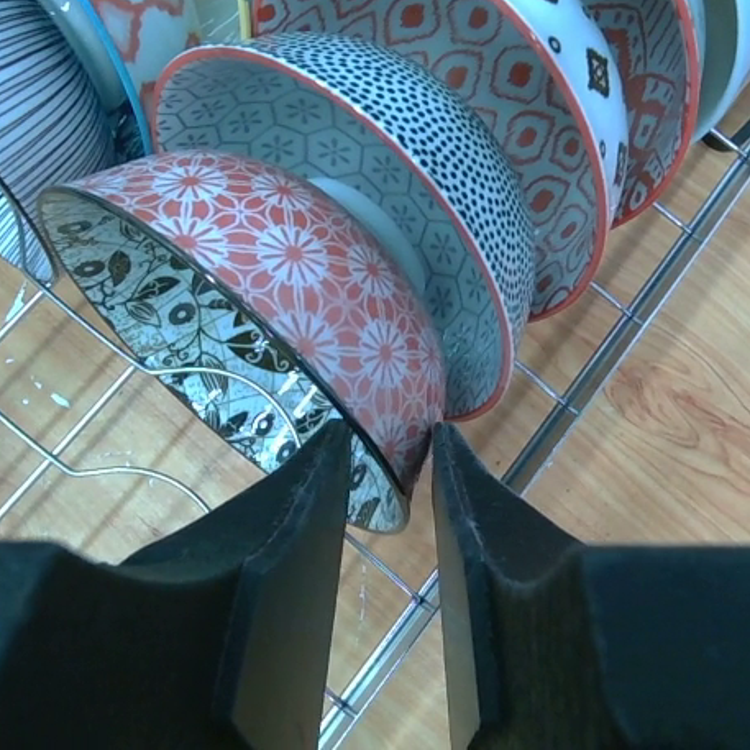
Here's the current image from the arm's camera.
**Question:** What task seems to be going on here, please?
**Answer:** Grasping a bowl in a dish rack

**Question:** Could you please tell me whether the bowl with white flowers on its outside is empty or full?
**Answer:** The bowl with white flowers on its outside is empty.

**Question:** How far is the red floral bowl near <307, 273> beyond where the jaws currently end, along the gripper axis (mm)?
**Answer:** 7

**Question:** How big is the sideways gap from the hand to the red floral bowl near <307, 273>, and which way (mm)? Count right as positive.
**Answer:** -14

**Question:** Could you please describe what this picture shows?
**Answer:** Several colourful patterned bowls stand on their sides in a metal wire rack on a wood-look surface, with a dark two-fingered gripper at the edge of the nearest one.

